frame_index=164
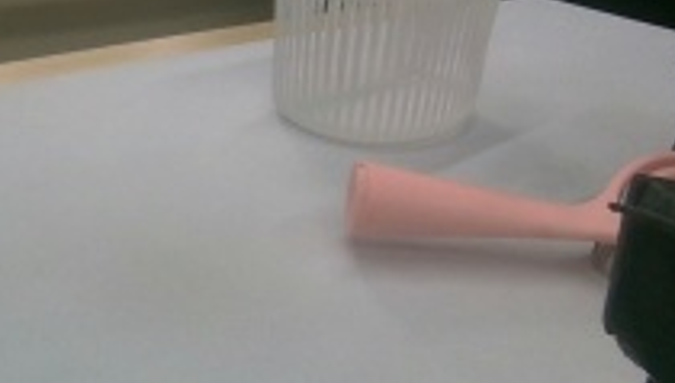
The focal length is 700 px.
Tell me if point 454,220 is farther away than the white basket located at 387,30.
nope
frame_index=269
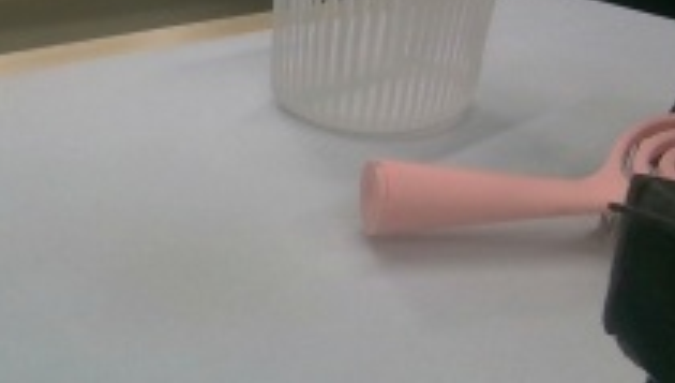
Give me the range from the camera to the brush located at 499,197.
11.5 inches
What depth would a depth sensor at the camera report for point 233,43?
19.5 inches
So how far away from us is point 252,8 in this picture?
74.0 inches
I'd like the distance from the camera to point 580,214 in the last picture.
12.1 inches
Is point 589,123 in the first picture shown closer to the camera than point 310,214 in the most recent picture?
nope
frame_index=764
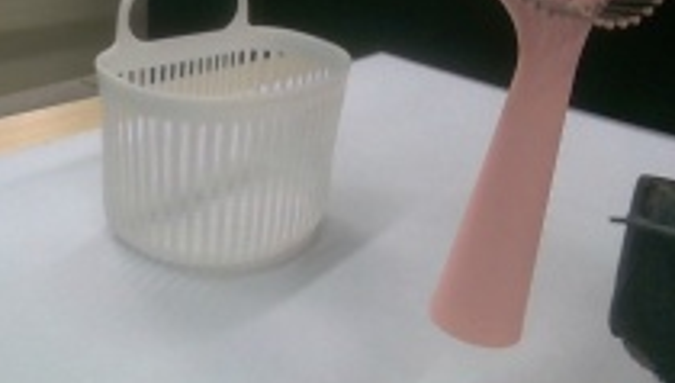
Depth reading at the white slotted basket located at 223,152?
12.0 inches
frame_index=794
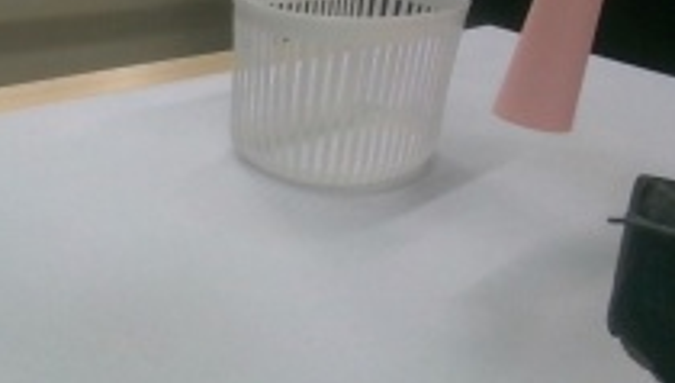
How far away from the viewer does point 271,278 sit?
11.7 inches
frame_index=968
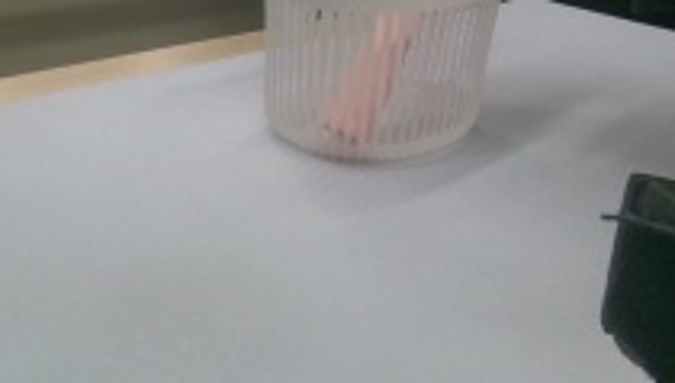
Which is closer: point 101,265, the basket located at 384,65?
point 101,265
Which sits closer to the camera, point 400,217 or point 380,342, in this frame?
point 380,342
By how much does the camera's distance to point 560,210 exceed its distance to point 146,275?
3.2 inches
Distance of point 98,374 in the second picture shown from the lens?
8.4 inches
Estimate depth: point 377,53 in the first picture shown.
14.1 inches
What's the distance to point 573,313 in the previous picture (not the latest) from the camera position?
12.2 inches
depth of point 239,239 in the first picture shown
11.6 inches
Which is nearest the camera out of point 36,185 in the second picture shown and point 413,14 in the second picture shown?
point 36,185 in the second picture shown
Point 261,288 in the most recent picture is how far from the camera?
10.6 inches
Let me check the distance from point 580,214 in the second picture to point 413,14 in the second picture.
4.8 inches
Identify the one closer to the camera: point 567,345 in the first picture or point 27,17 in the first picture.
point 567,345 in the first picture
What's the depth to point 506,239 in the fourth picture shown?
14.0 inches
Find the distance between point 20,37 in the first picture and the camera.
58.4 inches
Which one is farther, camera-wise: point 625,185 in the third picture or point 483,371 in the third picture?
point 625,185 in the third picture
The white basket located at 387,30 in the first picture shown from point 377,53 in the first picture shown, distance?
0.5 inches
